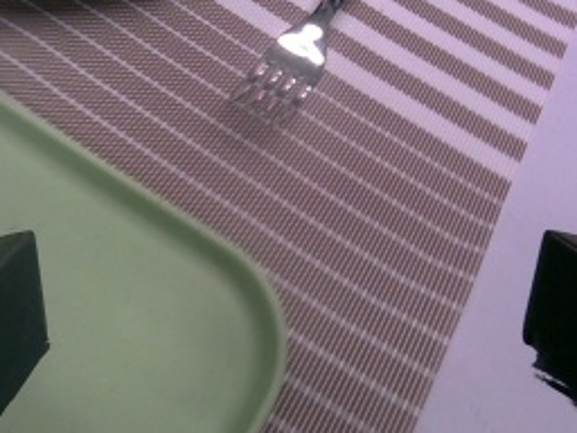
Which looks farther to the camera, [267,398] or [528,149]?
[528,149]

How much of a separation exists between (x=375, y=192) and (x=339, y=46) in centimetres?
6.6

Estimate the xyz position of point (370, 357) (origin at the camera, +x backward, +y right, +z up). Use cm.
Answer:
(-15.9, 2.6, -4.5)

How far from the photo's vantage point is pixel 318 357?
0.506 ft

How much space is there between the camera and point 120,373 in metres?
0.134

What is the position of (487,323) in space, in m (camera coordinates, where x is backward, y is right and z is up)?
(-0.175, 0.068, -0.037)

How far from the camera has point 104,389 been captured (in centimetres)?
13.2

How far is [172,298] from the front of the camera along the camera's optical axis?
0.145 m

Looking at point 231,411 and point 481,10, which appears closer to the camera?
point 231,411

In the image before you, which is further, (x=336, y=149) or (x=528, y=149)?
(x=528, y=149)

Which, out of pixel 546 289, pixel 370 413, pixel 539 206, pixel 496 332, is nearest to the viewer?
pixel 546 289

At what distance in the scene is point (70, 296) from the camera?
138 millimetres

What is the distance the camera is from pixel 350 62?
0.202 meters

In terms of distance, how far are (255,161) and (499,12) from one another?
147 mm

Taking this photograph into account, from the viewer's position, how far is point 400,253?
176 millimetres

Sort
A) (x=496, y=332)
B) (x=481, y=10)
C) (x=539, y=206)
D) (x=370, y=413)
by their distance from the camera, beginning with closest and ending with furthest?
(x=370, y=413) → (x=496, y=332) → (x=539, y=206) → (x=481, y=10)

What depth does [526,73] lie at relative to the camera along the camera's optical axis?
8.95 inches

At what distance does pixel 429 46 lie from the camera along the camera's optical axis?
0.217 metres

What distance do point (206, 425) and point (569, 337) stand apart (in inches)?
3.65

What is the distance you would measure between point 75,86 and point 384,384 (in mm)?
144

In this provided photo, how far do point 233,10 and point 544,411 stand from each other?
183 millimetres

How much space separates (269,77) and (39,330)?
0.438ft

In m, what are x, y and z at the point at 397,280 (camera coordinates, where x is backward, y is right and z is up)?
(-0.172, 0.037, -0.022)
